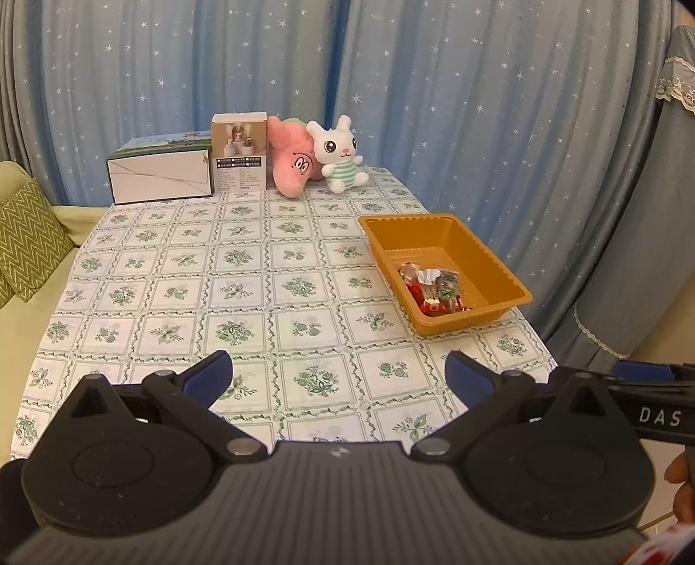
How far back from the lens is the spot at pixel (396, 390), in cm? 38.6
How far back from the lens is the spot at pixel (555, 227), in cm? 109.0
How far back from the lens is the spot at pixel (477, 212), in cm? 112.9
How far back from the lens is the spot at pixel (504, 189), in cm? 109.1
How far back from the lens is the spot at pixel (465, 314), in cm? 41.4
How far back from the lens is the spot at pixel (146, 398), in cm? 7.9
